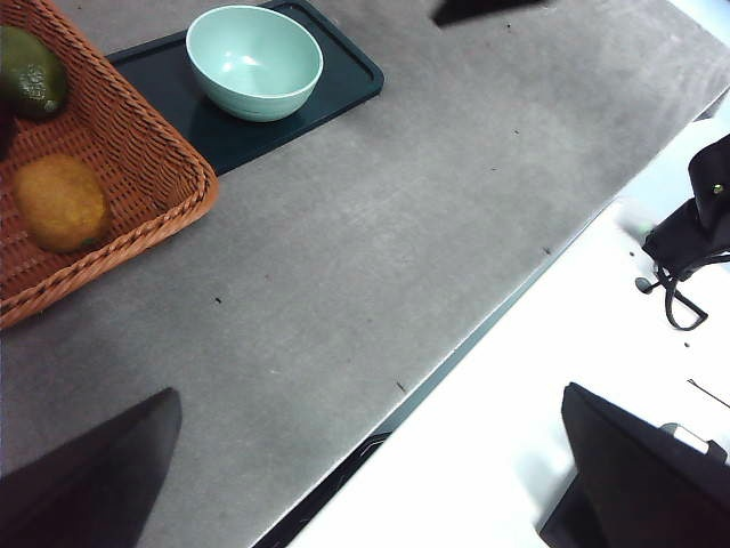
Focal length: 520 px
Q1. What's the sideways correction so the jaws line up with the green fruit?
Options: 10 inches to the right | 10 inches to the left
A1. 10 inches to the left

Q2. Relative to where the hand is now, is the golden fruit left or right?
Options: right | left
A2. left

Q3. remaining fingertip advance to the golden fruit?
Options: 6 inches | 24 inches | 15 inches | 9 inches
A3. 9 inches

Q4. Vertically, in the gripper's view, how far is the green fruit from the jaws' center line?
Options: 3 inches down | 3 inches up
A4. 3 inches up

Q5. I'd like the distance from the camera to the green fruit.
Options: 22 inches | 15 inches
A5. 15 inches

